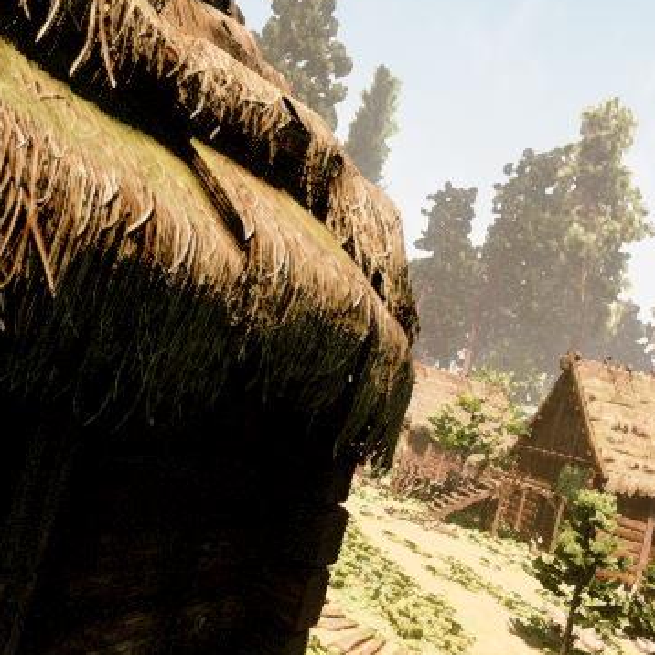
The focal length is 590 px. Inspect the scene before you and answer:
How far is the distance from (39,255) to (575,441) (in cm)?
2651

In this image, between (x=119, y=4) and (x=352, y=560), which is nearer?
(x=119, y=4)

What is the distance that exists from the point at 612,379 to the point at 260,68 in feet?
84.2

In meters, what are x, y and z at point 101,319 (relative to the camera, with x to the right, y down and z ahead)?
(-0.54, -0.02, 1.33)

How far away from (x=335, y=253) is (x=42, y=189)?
148cm

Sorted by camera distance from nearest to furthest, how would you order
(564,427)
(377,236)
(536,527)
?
(377,236) < (536,527) < (564,427)

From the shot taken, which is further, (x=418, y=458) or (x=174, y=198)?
(x=418, y=458)

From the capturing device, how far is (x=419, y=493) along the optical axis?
28192 mm

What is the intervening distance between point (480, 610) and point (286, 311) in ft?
49.5

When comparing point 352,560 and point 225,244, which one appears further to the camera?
point 352,560

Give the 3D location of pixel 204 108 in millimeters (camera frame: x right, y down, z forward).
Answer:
(-446, -777, 2032)

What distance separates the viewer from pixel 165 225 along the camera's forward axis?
1.45 meters

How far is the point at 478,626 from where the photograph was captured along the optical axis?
1364cm

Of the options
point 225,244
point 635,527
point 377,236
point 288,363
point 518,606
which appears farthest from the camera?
point 635,527

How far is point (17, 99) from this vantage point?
116 cm

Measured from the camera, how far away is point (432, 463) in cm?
4189

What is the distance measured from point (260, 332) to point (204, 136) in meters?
0.83

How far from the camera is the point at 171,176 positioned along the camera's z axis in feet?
5.67

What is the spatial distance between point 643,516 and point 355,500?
9.73 metres

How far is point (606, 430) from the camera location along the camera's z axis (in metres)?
23.3

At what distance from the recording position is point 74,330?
50.0 inches

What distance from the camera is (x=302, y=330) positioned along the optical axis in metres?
2.06

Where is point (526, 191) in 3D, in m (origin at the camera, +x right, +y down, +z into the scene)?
(26.37, -18.66, 84.53)
